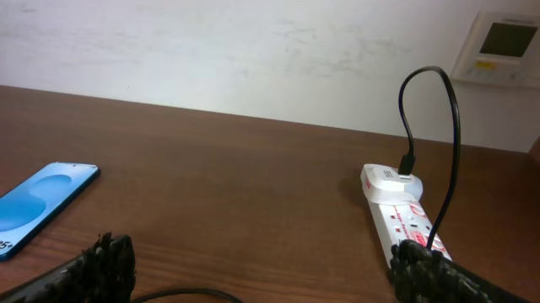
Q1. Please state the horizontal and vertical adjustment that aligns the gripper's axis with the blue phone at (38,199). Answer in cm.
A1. 27.4 centimetres to the left; 11.5 centimetres down

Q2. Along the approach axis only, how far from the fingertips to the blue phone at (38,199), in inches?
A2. 7.7 inches

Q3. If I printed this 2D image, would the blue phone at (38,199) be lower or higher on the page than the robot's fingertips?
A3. higher

